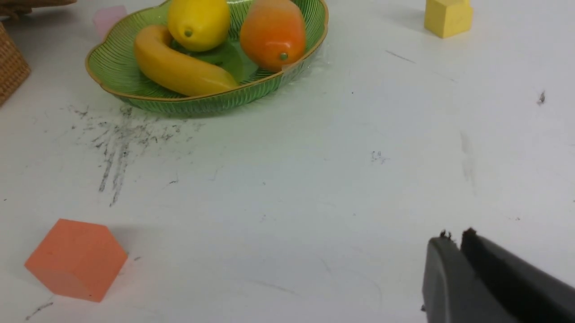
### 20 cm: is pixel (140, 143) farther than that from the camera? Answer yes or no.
yes

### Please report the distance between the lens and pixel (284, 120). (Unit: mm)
367 mm

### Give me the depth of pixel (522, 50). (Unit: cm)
39.7 cm

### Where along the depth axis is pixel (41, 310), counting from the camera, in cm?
25.4 cm

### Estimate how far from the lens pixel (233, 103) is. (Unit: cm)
36.6 cm

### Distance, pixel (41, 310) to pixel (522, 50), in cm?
45.2 cm

